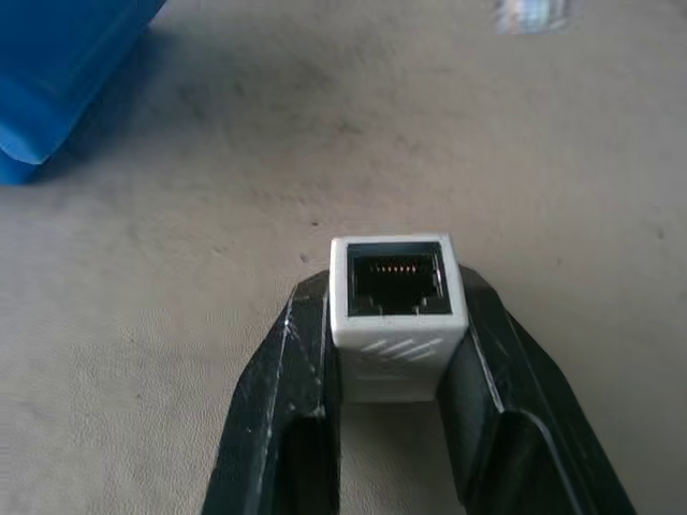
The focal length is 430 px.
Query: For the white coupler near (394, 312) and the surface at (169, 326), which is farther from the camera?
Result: surface at (169, 326)
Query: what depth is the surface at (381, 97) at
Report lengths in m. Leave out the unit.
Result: 0.149
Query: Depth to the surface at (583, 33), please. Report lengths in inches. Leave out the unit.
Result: 7.1
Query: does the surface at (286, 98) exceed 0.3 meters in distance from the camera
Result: No
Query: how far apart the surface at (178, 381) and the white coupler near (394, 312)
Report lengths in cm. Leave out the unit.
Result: 5.1
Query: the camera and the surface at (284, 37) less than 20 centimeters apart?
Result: Yes
